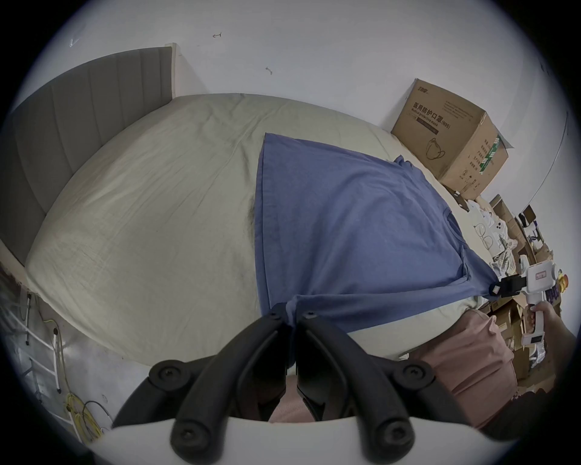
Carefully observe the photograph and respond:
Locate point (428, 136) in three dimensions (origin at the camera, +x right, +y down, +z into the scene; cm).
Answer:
(80.2, -56.7, 68.1)

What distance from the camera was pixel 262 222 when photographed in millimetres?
235

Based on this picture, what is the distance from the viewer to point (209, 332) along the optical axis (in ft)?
0.489

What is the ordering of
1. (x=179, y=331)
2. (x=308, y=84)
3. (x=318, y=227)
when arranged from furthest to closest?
1. (x=308, y=84)
2. (x=318, y=227)
3. (x=179, y=331)

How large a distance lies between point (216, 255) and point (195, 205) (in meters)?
0.096

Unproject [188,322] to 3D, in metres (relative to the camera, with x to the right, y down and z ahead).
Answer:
(-0.110, 0.097, 0.148)

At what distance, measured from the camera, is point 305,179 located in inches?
11.62

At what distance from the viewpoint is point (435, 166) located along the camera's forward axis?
0.666 m

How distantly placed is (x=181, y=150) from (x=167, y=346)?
0.390m

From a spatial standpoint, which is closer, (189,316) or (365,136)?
(189,316)

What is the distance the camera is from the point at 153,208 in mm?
218

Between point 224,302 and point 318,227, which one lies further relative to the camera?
point 318,227

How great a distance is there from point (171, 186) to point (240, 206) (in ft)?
0.460

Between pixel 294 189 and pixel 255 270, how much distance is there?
14.6 cm

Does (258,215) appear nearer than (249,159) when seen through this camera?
Yes

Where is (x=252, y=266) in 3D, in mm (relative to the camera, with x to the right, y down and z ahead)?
(-46, 41, 205)

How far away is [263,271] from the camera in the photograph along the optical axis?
0.638 ft

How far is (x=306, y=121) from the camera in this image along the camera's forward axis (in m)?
0.573

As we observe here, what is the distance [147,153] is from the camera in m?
0.298

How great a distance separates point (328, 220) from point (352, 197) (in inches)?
3.19

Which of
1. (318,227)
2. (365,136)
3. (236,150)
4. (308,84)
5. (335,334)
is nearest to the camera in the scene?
(335,334)

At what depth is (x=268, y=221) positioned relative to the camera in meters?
0.233

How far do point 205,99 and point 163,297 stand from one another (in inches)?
37.23
